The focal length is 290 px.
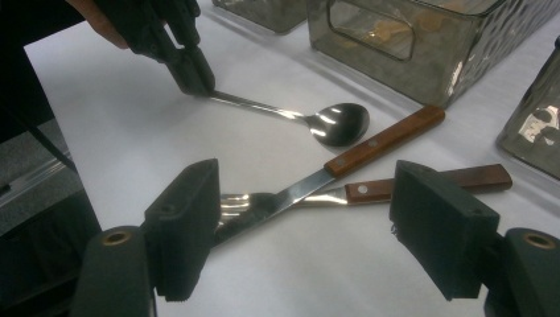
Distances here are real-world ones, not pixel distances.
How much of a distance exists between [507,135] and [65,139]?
14.33 inches

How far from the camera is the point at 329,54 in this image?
0.918ft

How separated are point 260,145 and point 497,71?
0.675 ft

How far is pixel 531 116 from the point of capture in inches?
6.44

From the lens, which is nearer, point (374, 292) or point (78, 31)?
point (374, 292)

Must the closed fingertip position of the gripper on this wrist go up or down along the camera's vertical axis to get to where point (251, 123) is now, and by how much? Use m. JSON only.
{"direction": "up", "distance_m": 0.037}

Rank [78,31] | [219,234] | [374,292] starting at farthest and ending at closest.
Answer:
[78,31] → [219,234] → [374,292]

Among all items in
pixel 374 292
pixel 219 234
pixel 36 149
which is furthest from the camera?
pixel 36 149

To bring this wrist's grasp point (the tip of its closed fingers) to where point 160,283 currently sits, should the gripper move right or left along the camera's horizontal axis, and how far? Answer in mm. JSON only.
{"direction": "left", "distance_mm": 38}

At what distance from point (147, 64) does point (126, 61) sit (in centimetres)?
3.3

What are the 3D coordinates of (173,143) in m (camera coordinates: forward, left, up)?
(0.247, 0.091, 0.013)

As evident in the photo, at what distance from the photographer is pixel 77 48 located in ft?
1.25

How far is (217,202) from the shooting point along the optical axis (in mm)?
97

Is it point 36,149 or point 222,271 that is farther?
point 36,149

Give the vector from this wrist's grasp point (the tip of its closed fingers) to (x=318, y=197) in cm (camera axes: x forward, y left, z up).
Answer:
(7.4, -1.7, -1.9)

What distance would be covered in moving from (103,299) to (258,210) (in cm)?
13.9

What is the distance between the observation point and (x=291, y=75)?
0.28 m

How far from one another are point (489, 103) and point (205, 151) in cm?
22.5

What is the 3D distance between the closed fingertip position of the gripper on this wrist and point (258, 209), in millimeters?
83

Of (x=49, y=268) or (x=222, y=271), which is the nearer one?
(x=222, y=271)

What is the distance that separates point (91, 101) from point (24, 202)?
1.07 meters

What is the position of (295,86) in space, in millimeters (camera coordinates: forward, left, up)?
(266, -14, 67)

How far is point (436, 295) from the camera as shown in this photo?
0.15 m

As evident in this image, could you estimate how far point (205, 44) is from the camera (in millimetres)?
337

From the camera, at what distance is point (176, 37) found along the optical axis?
245mm

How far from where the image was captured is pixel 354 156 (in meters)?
0.20

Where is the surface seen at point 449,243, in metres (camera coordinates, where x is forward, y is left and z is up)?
(0.070, -0.042, -0.021)
